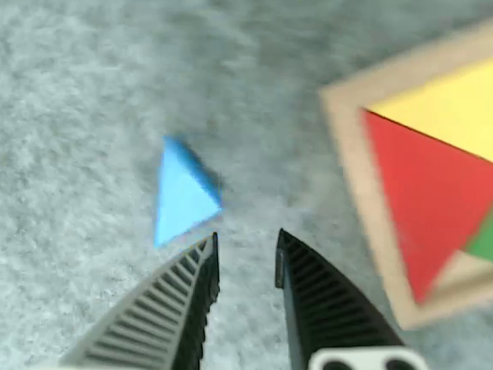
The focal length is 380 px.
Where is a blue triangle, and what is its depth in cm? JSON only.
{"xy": [182, 191], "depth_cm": 14.4}
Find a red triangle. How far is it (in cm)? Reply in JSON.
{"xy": [423, 194], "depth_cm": 15.0}
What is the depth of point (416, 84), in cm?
13.2
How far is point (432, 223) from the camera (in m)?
0.157
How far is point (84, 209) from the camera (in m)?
0.158
